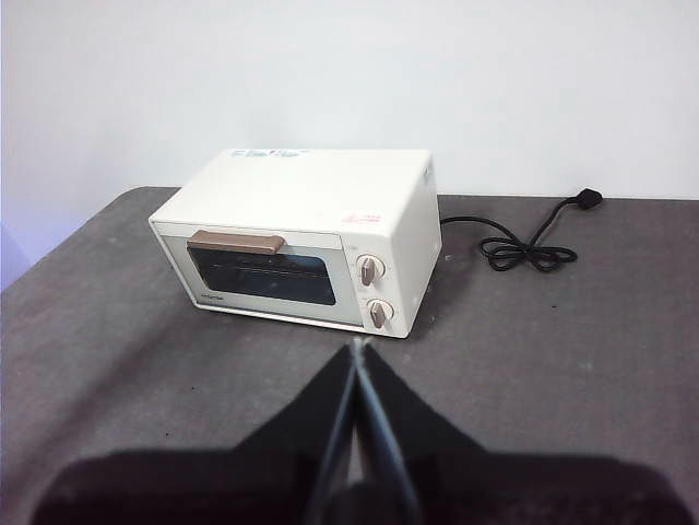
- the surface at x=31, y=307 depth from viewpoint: 90.7 cm
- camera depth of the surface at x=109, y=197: 125.5 cm
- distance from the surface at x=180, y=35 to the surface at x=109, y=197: 52.4 cm
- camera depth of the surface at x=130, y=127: 108.9 cm
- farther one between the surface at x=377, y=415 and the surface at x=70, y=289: the surface at x=70, y=289
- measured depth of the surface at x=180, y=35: 91.1 cm
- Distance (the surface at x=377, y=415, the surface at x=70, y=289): 99.9 cm
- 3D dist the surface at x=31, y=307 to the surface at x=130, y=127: 43.2 cm
